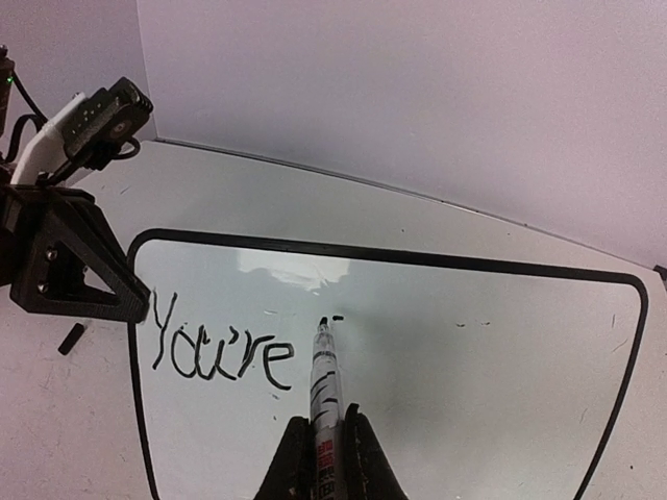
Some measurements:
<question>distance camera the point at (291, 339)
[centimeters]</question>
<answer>Maybe 16.8 cm.</answer>
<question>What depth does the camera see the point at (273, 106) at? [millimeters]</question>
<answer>The camera is 645 mm from the point at (273, 106).</answer>
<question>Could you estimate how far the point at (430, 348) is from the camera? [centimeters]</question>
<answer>About 15.9 cm.</answer>
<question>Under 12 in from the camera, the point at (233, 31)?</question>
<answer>no</answer>
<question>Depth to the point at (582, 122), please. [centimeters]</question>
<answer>Close to 41.5 cm.</answer>
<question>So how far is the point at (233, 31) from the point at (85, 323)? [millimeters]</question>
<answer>They're about 555 mm apart.</answer>
